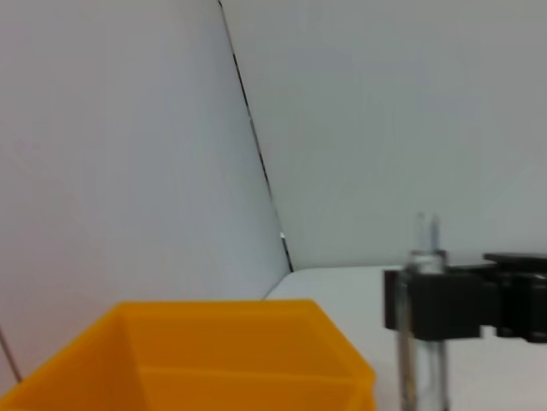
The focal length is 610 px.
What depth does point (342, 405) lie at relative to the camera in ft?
1.407

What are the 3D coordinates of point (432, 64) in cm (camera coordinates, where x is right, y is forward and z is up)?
(15.9, 61.2, 14.1)

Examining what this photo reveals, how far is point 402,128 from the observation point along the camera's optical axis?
652mm

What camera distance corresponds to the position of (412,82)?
0.627 m

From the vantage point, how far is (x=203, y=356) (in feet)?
1.581

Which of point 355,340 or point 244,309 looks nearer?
point 244,309

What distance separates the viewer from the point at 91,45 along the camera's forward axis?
51.1 centimetres

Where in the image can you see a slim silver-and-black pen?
(429, 380)

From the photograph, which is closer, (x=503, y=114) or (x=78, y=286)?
(x=78, y=286)

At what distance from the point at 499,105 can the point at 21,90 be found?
1.418 ft

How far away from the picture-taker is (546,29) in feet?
1.828

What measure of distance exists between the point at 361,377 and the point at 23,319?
240 mm

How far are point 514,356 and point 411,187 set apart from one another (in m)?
0.229

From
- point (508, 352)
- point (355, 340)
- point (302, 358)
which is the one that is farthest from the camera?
point (355, 340)

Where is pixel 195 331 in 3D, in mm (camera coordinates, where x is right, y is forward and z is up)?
(-60, 476, -98)

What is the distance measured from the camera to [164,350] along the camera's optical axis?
0.496m

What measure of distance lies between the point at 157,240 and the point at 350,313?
0.697ft

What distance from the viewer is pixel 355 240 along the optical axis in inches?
28.78
